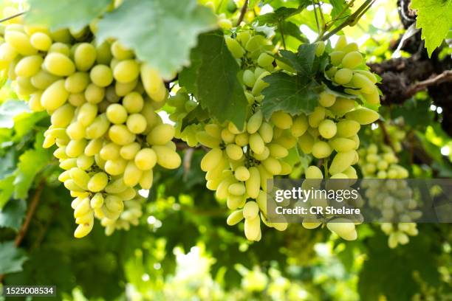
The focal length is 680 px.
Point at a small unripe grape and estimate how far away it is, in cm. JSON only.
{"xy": [59, 64], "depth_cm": 44.9}
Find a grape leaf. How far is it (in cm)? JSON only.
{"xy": [216, 80], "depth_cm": 51.7}
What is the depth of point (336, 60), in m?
0.538
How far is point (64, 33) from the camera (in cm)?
46.9
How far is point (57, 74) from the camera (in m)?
0.457
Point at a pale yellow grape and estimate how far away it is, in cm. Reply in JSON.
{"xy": [20, 43], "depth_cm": 46.3}
